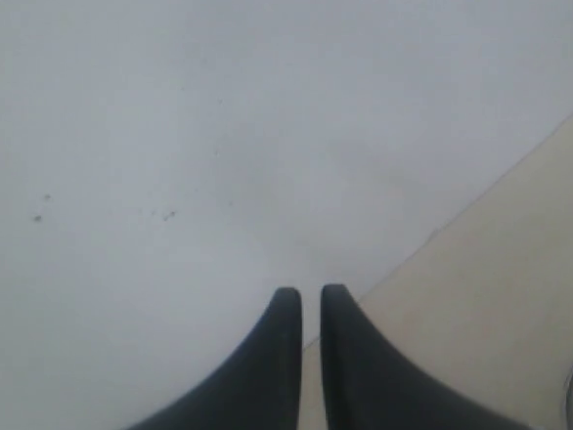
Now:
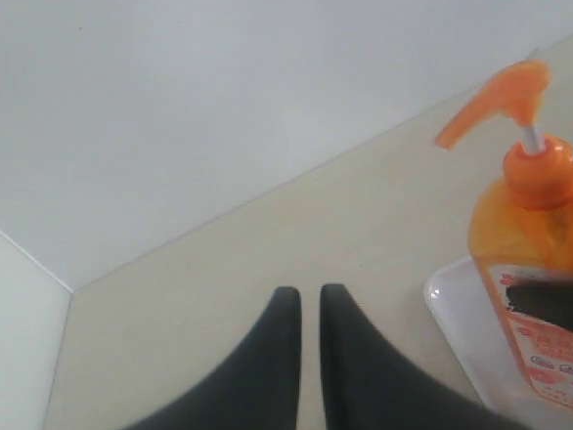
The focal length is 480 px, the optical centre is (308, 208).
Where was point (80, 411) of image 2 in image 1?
out of view
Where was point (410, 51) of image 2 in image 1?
[318, 275]
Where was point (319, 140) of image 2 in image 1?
hidden
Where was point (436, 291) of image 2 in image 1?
out of view
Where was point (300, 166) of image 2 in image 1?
hidden
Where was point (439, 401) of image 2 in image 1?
on the gripper
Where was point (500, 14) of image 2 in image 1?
[388, 226]
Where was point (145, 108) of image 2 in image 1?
[63, 408]
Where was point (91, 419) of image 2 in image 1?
out of view
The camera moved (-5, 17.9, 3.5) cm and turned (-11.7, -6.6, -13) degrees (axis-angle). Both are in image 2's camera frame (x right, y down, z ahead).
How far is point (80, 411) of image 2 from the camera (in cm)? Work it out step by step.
Same point in image 1: out of view, so can't triangulate
Estimated depth ≈ 59.7 cm
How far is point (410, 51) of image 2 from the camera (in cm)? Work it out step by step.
Same point in image 1: (318, 275)
Lens distortion: small
With the camera's turn undone = (318, 275) rotated by (11.7, 6.6, 13) degrees = (369, 184)
Shift in y = 184 - 51 = 133 px
Pixels from centre = 184 - 208 = -24 px
Depth = (focal length · move down - pixels from centre · move ahead) / shift = (480 · 17.9 - (-24) · 3.5) / 133 = (8592 - (-84)) / 133 = 8676 / 133 = 65.2 cm
